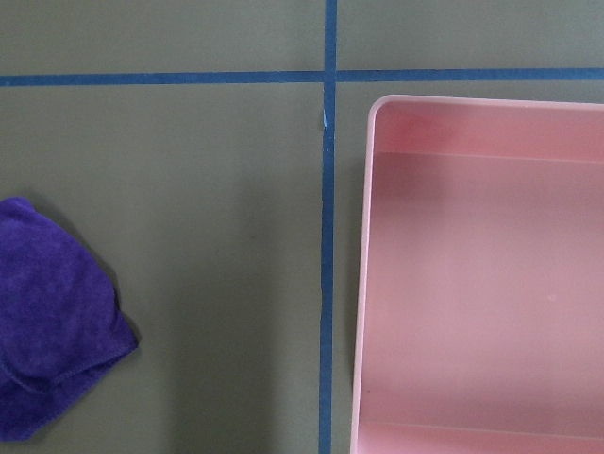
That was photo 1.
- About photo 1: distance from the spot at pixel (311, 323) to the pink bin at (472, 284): 13.5cm
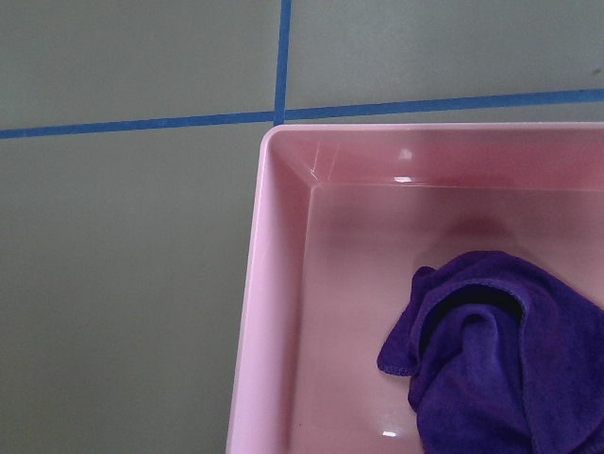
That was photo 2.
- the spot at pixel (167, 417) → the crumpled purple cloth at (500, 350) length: 27.7cm
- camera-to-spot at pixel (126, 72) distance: 45.7cm
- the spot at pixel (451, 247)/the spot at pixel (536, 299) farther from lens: The spot at pixel (451, 247)
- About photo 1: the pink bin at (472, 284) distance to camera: 35.4cm
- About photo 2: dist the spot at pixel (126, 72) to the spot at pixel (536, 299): 43.2cm
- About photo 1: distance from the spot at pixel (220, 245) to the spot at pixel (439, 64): 24.2cm
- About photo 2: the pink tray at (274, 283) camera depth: 30.9cm
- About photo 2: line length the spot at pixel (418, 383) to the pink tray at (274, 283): 12.3cm
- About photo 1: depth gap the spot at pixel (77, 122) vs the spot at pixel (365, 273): 12.2cm
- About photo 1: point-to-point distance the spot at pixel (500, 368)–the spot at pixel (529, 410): 4.0cm
